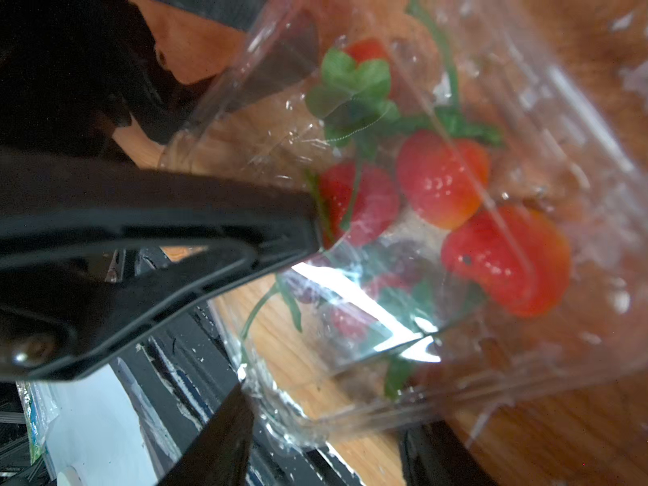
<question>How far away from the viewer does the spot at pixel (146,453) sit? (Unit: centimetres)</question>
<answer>22.5 centimetres from the camera.</answer>
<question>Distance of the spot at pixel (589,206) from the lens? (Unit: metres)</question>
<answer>0.064 metres, roughly.</answer>
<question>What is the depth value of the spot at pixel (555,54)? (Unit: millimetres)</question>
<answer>Around 65 millimetres.</answer>
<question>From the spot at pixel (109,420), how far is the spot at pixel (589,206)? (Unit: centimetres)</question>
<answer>About 37.7 centimetres.</answer>
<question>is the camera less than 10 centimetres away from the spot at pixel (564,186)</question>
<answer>Yes.</answer>
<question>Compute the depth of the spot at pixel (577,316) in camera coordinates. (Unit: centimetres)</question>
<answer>The camera is 6.8 centimetres from the spot at pixel (577,316).</answer>
